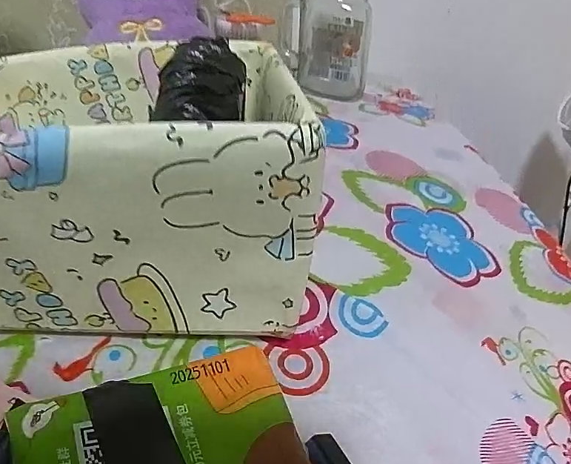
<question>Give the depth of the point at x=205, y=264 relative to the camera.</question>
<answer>16.7 centimetres</answer>
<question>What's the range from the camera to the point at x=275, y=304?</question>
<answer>18.2 centimetres</answer>
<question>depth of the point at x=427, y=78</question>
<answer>64.7 centimetres</answer>
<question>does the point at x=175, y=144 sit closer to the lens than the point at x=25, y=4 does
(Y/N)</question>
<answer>Y</answer>
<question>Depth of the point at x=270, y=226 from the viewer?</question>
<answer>16.1 centimetres</answer>
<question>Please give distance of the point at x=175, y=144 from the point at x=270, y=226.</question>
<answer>4.5 centimetres</answer>
